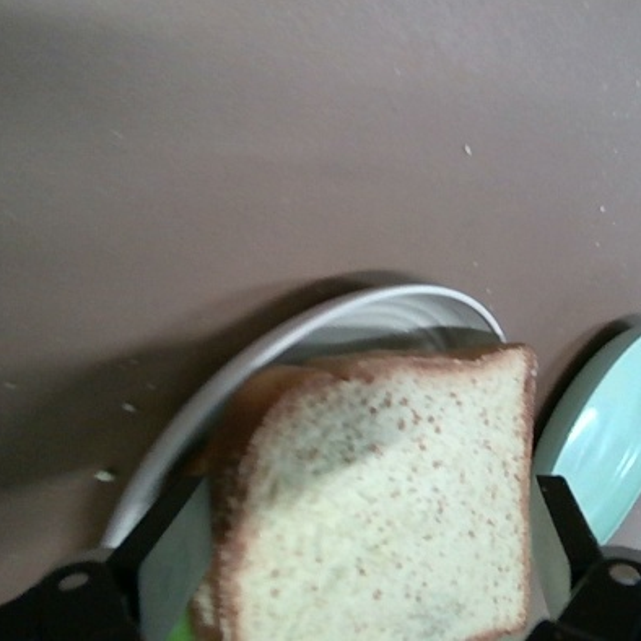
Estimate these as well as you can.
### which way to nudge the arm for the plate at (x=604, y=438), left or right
right

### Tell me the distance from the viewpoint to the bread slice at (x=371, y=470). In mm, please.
199

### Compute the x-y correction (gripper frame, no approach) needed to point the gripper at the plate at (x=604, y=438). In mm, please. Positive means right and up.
(160, -107)

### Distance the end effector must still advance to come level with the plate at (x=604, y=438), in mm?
319

